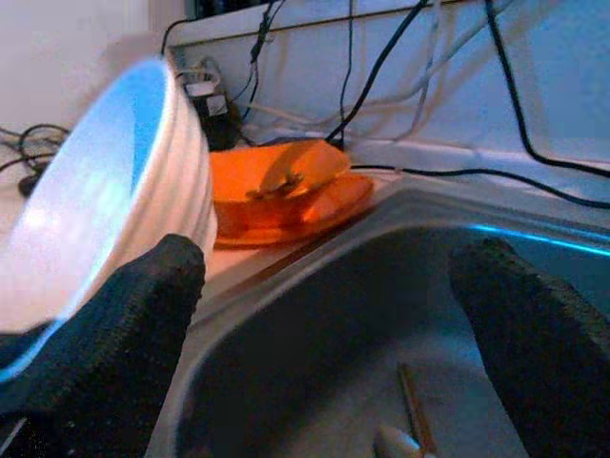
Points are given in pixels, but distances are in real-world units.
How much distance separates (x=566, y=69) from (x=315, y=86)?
334 millimetres

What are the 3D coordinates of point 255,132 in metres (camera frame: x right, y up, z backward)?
(-0.094, 0.180, -0.747)

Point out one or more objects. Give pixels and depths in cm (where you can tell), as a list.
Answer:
- white bowl (114, 201): 25.2 cm
- orange bowl (286, 181)
- orange plate (315, 205): 42.1 cm

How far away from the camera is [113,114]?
241 mm

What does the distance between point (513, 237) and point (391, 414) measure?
22.6 cm

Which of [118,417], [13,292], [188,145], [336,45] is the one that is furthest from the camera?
[336,45]

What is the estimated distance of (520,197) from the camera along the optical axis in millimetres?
417

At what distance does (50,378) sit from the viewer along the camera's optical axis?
0.053 metres

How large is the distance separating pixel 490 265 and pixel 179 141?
0.380 feet

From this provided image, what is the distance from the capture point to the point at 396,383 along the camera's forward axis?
437 mm

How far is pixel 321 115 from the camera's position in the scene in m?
0.600

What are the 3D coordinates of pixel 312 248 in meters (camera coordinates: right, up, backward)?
(0.008, -0.024, -0.388)

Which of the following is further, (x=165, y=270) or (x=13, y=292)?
(x=13, y=292)

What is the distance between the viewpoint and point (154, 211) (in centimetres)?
13.3

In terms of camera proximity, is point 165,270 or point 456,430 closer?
point 165,270

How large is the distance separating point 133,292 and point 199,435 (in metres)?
0.218

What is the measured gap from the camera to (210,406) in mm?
264

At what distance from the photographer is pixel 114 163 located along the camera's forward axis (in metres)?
0.250
